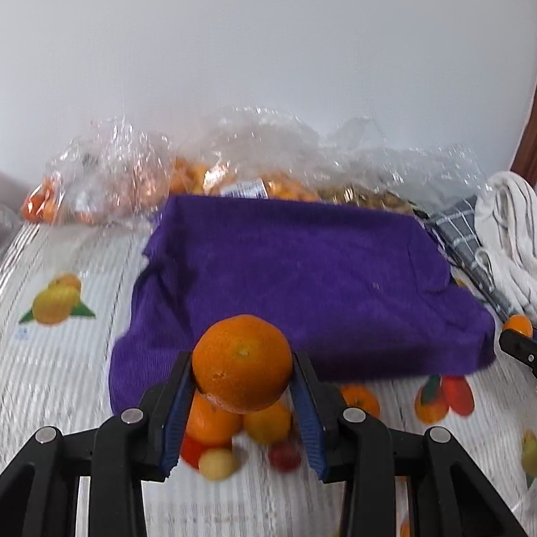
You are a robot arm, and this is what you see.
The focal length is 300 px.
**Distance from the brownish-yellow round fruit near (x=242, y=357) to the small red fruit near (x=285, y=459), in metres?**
about 0.113 m

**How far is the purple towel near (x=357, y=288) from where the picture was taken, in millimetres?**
about 299 mm

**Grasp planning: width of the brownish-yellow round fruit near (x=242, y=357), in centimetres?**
about 3.8 cm

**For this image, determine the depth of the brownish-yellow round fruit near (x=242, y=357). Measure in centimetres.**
about 10.6 cm

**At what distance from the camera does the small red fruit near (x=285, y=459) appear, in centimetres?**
about 17.0 cm

